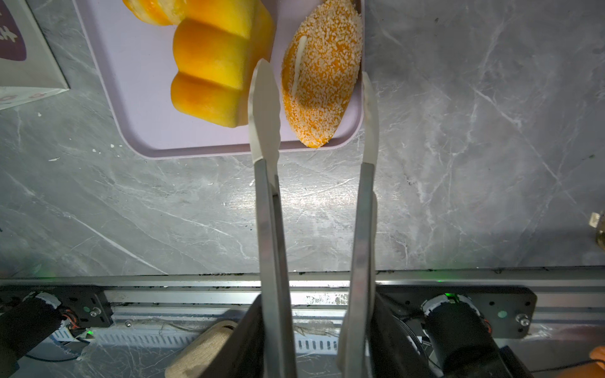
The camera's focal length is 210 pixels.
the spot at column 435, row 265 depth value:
0.266 metres.
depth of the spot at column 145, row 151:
0.248 metres.
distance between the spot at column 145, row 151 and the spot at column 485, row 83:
0.367 metres.
